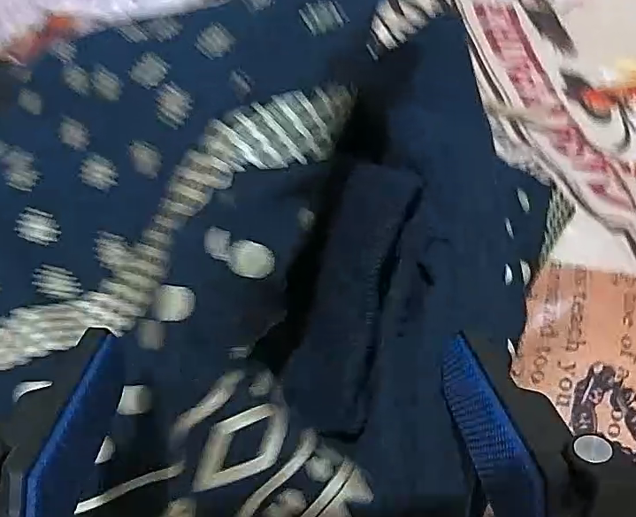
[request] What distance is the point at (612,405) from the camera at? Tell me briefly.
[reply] Estimated at 16.8 centimeters.
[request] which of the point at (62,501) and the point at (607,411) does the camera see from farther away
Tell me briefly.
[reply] The point at (607,411), by depth.
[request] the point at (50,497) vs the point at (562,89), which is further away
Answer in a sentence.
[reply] That would be the point at (562,89).
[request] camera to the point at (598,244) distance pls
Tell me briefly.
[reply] Approximately 20.3 centimeters.
